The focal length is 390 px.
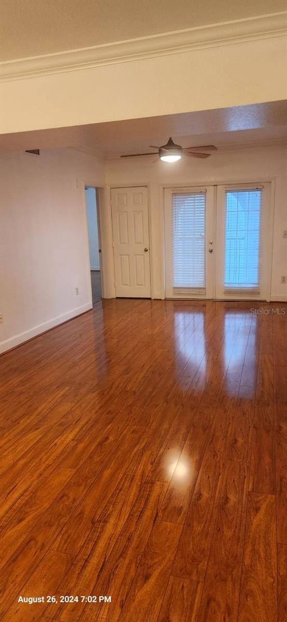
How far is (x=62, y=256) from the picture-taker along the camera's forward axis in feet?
18.4

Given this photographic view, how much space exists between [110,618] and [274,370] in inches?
104

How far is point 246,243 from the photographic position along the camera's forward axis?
258 inches

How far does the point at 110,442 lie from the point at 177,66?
7.65 feet

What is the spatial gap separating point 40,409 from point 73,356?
3.96 ft

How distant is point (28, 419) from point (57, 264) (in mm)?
2997

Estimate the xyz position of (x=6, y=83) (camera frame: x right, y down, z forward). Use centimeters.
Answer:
(-90, -150, 255)

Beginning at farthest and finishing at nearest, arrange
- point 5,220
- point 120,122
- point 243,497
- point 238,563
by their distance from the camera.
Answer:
1. point 5,220
2. point 120,122
3. point 243,497
4. point 238,563

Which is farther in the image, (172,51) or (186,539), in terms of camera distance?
(172,51)

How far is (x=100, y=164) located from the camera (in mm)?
6750

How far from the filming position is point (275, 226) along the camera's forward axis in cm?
633

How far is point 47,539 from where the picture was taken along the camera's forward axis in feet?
5.81

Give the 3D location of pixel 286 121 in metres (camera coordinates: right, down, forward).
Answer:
(0.95, -1.26, 2.59)

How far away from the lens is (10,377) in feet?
12.1

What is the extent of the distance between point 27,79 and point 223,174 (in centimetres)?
450

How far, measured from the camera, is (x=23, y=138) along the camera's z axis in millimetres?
2756

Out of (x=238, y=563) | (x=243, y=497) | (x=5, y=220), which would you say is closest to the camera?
(x=238, y=563)

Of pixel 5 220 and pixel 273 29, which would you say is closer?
pixel 273 29

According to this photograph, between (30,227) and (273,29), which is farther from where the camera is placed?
(30,227)

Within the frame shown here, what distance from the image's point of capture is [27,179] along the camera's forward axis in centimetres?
471

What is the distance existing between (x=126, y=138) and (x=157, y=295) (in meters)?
4.50

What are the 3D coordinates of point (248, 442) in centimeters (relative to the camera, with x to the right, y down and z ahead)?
(67, 84, 248)

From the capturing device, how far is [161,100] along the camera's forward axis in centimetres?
230
